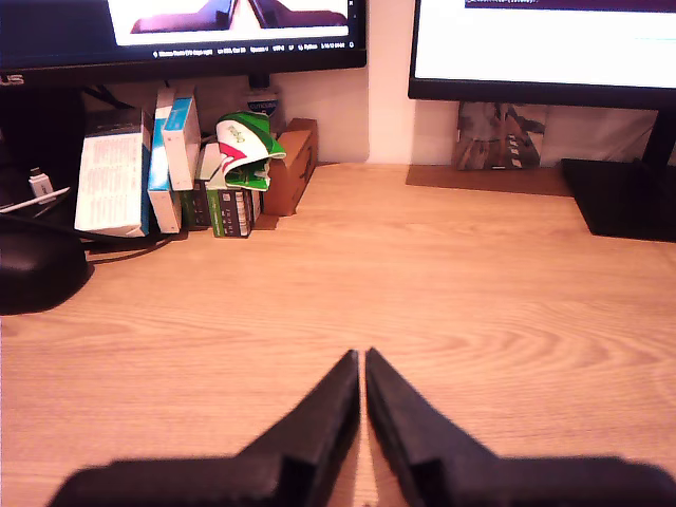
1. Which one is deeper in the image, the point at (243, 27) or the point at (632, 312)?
The point at (243, 27).
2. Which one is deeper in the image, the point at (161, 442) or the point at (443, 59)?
The point at (443, 59).
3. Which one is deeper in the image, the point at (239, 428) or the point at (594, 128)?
The point at (594, 128).
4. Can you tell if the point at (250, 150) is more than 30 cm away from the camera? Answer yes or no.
Yes.
